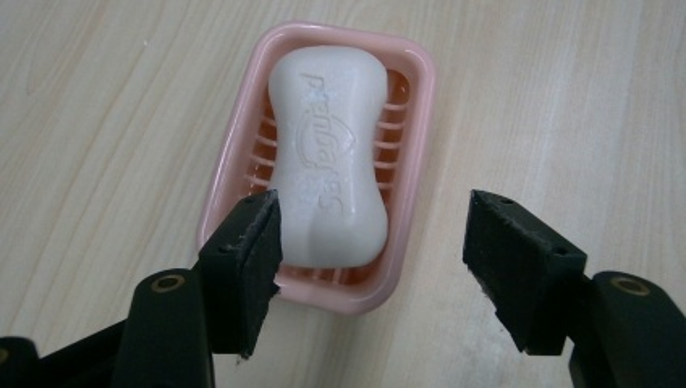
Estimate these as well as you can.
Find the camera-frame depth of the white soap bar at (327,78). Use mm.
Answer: The camera is 137 mm from the white soap bar at (327,78).
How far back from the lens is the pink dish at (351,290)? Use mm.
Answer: Approximately 137 mm.
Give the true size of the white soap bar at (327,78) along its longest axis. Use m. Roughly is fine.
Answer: Somewhere around 0.09 m.
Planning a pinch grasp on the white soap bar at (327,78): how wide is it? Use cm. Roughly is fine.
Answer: My estimate is 4 cm.
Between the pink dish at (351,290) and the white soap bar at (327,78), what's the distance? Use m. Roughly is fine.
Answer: Approximately 0.08 m.
